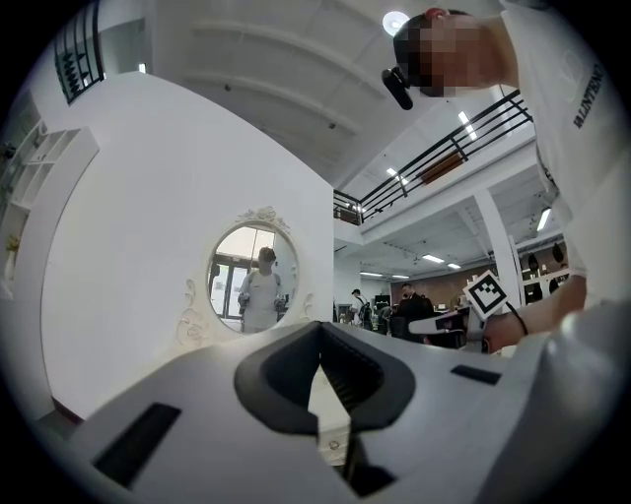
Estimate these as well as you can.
Input: Looking at this photo, is the surface at <359, 262> farther from the camera than the surface at <199, 242>?
Output: Yes
Input: Looking at this photo, is the surface at <401, 199> farther from the camera than the surface at <376, 291>?
Output: No
Input: Looking at this photo, is the surface at <394, 188> farther from the camera than the surface at <417, 284>?
Output: No
Input: The surface at <226, 287> is how far from the camera?
Output: 0.63 m
Input: Distance between the surface at <359, 262> and the surface at <376, 291> please
Output: 1.54 m
Input: Can you measure the surface at <401, 199> to the surface at <199, 242>?
Output: 3.22 m
